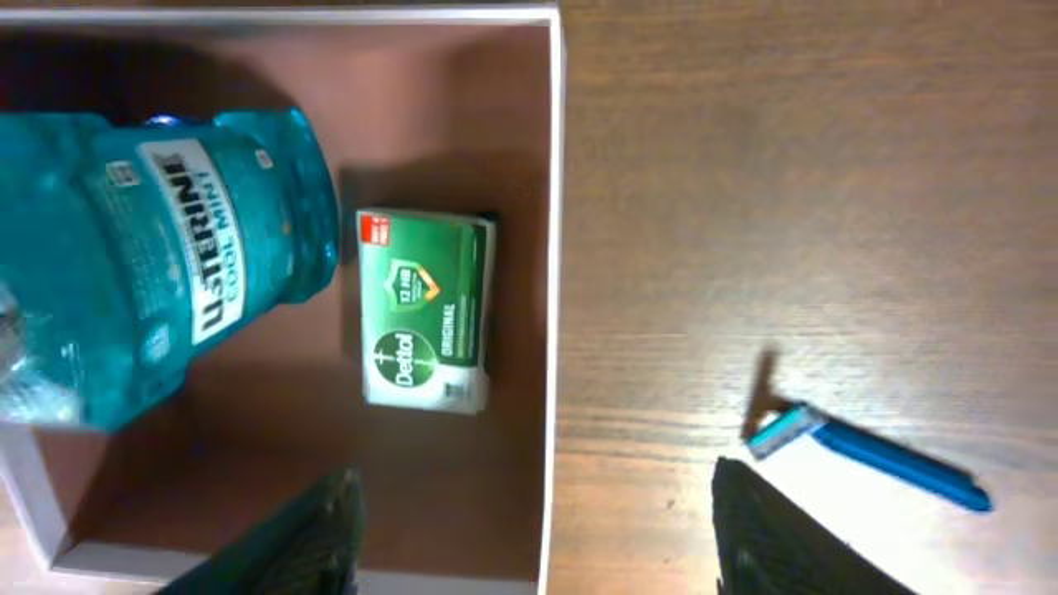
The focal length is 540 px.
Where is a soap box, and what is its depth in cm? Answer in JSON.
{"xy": [427, 309], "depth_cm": 22.3}
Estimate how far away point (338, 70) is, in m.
0.221
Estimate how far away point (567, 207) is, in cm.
23.2
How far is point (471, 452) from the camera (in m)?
0.270
